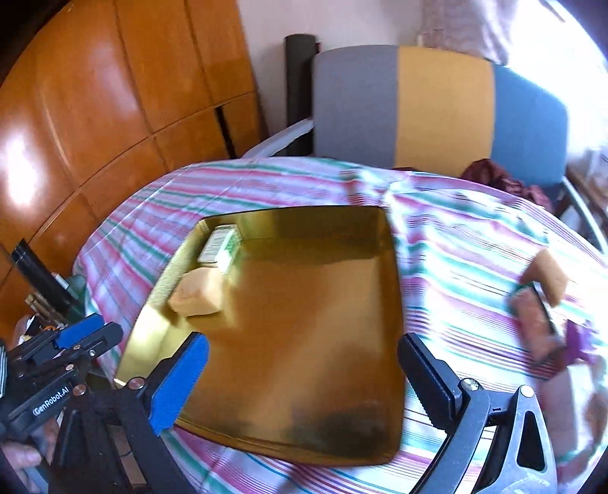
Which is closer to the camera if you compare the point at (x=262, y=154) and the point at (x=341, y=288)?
point at (x=341, y=288)
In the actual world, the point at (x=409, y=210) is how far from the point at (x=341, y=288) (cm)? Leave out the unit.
19.2
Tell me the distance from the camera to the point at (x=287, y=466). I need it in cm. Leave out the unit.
15.0
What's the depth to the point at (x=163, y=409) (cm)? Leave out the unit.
6.2
